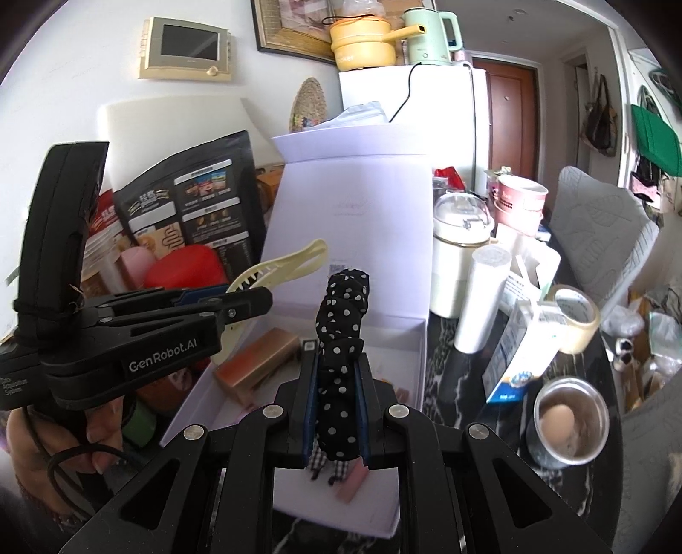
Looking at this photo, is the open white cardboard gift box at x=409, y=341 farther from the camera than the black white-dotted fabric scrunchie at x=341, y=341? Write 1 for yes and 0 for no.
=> 1
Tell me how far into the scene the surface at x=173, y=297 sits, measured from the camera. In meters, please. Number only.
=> 0.157
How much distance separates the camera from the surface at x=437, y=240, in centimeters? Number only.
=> 29.5
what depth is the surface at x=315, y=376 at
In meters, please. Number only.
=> 0.099
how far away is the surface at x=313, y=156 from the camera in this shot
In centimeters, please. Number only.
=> 35.9
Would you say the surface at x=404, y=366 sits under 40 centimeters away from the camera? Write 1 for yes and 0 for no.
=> 1
